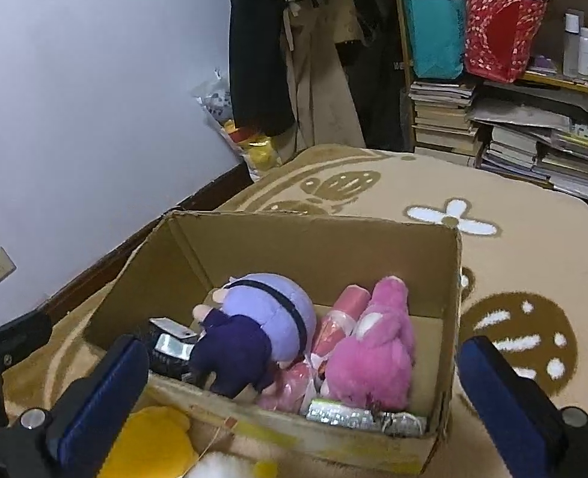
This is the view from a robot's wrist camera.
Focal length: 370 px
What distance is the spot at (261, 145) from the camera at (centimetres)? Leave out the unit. 120.4
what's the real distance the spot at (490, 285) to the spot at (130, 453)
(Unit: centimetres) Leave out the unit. 34.6
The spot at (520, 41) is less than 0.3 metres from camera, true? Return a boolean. false
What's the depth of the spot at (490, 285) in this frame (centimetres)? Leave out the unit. 32.0
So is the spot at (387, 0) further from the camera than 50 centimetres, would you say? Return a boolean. true
